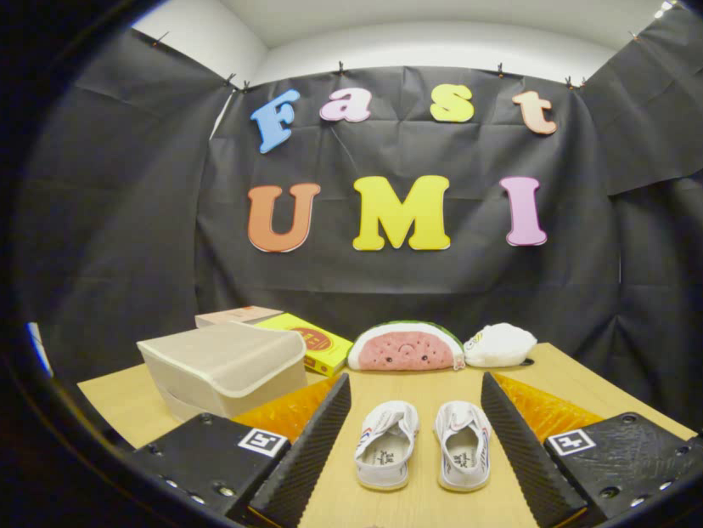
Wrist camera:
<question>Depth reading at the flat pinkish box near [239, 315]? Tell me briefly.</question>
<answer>Maybe 32.3 in.</answer>
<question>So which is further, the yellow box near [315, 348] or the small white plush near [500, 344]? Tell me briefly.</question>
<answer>That would be the yellow box.</answer>
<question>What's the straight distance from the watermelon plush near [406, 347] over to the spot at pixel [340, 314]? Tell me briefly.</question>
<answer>The distance is about 16.5 in.</answer>
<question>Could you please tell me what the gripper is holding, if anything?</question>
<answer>The gripper doesn't appear to be holding anything; its jaws are open.</answer>
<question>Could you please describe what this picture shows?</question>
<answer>A wide-angle view shows an open gripper over a wooden table with a pair of white shoes, a watermelon plush, a white plush-like item, a translucent bin and a yellow box, in front of black cloth with colourful letters spelling "Fast UMI".</answer>
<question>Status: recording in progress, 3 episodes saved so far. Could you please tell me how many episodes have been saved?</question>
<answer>3 episodes</answer>
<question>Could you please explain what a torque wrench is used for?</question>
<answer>A torque wrench is used to tighten a nut or bolt to a specific torque.</answer>
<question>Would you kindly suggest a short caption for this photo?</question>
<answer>White shoes between open gripper jaws</answer>
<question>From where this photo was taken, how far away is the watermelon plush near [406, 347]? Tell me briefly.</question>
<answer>About 25.1 in from the camera.</answer>
